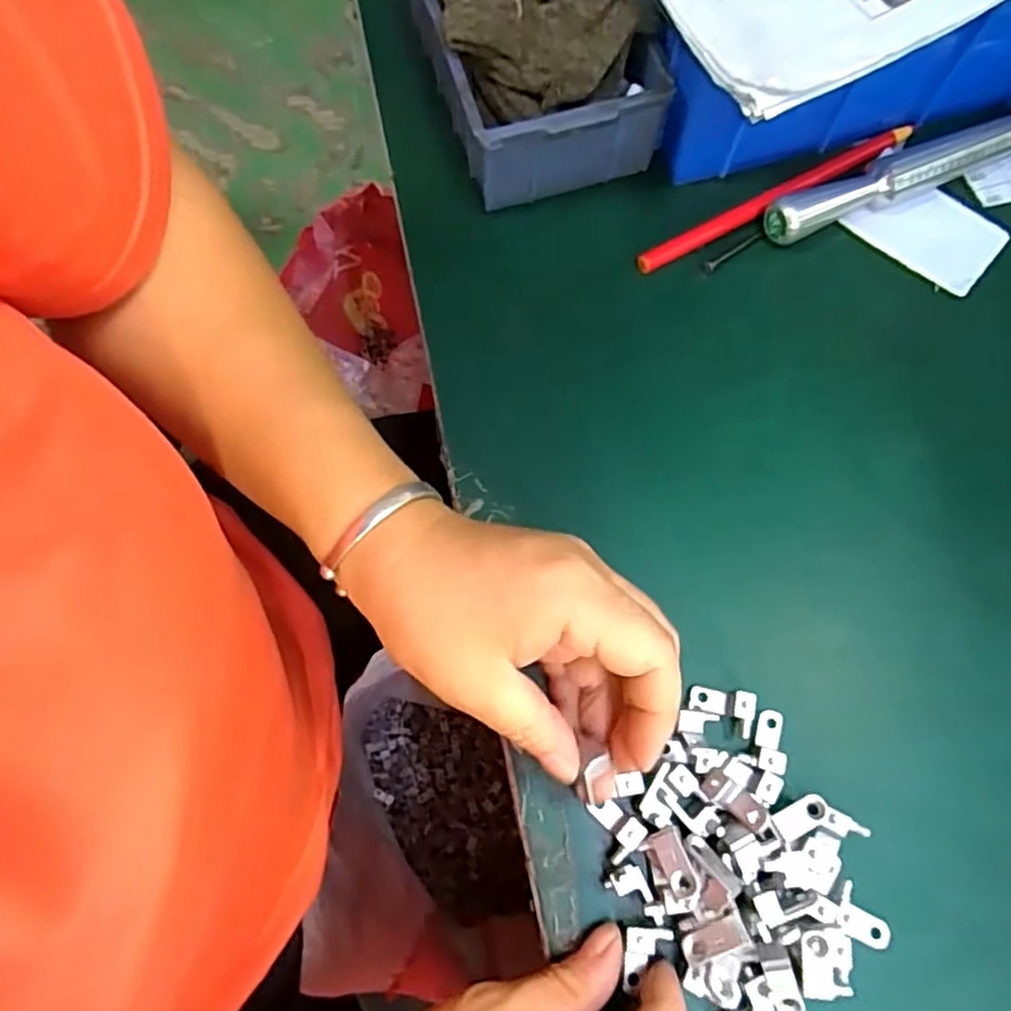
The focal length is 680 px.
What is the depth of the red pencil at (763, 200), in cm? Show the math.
Edge pixels: (637, 268), (913, 128)
True size across the line of sight ≈ 15.6 cm
Size in pixels = sqrt((913 - 637)^2 + (268 - 128)^2) = 309 px
Depth = focal length * true size / size in pixels = 680 * 15.6 / 309 = 34.3 cm
